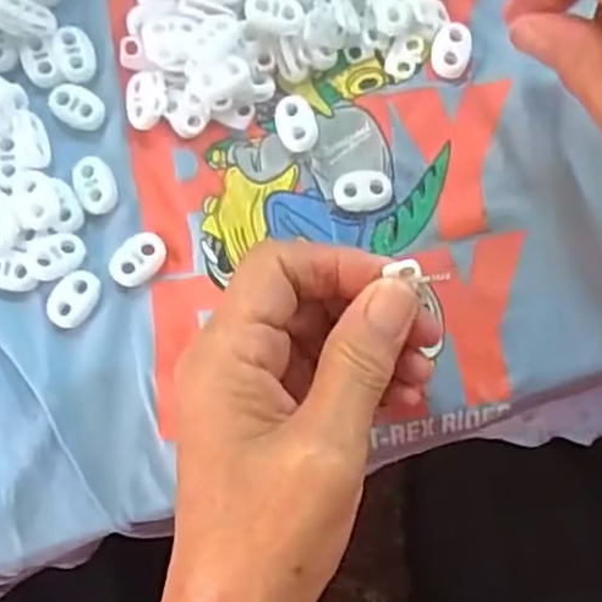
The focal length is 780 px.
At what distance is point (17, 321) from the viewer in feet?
0.977

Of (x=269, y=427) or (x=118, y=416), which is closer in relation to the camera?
(x=269, y=427)

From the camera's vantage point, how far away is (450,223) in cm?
30.5

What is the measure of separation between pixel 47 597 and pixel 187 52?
0.265 meters

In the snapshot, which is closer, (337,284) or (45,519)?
(337,284)

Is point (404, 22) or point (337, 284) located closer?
point (337, 284)

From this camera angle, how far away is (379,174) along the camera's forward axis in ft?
1.004

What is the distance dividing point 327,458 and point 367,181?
0.128 metres

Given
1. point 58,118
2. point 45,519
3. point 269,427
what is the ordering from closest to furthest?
point 269,427 → point 45,519 → point 58,118

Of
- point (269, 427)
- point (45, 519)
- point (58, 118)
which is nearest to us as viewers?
point (269, 427)

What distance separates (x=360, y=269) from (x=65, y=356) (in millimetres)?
122

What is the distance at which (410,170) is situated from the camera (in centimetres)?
31.1

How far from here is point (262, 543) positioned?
0.704ft

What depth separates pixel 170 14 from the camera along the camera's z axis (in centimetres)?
30.9

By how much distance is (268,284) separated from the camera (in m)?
0.239

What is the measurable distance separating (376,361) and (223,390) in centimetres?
4.8

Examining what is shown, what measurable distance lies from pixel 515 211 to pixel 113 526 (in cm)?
19.6

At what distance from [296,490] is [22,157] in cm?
17.8

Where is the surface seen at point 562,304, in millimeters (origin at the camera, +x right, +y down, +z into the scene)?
(102, 1, 299)

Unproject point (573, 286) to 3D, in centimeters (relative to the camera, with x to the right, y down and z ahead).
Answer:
(10.6, -0.6, 30.0)

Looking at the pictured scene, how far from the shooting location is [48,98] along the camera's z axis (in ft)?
1.038

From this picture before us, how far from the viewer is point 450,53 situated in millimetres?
315

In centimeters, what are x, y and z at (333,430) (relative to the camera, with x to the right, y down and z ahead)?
(0.9, 3.7, 22.1)
